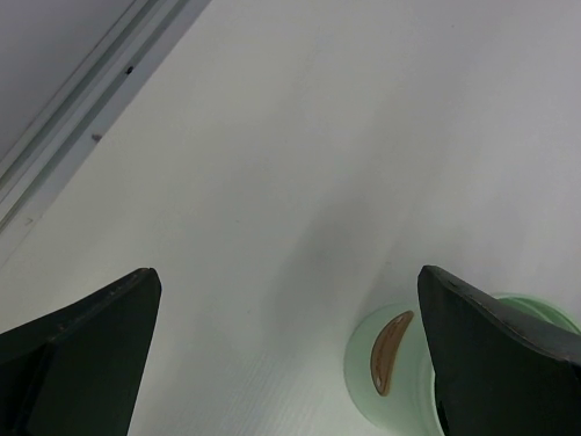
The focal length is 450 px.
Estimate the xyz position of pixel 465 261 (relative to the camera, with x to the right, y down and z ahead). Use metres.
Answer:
(0.159, 0.040, 0.413)

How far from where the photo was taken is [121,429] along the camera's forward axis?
0.384 feet

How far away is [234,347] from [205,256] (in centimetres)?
7.7

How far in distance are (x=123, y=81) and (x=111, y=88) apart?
0.012 metres

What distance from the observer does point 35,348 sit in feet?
0.264

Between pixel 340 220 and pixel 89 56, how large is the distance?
287mm

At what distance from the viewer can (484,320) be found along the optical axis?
0.324 feet

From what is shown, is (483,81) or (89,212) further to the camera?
(483,81)

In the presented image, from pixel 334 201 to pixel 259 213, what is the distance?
6.9 centimetres

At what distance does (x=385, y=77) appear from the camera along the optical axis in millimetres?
445

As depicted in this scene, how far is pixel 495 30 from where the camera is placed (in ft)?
1.574

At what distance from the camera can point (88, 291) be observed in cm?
35.5

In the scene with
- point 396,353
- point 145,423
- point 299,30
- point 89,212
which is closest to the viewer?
point 396,353

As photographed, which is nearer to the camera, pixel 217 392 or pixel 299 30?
pixel 217 392

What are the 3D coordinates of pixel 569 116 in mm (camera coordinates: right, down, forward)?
(290, -105, 470)

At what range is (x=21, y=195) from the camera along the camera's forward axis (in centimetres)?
38.5

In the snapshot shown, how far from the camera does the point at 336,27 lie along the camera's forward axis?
0.449 meters

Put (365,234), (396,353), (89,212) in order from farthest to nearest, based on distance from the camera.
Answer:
(365,234) > (89,212) > (396,353)

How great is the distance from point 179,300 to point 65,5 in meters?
0.263

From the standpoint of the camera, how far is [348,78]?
43.8cm

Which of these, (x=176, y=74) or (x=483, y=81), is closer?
(x=176, y=74)

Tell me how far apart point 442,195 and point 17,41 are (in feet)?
1.251

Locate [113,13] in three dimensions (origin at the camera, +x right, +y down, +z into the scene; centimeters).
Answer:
(-17.2, -19.9, 43.6)
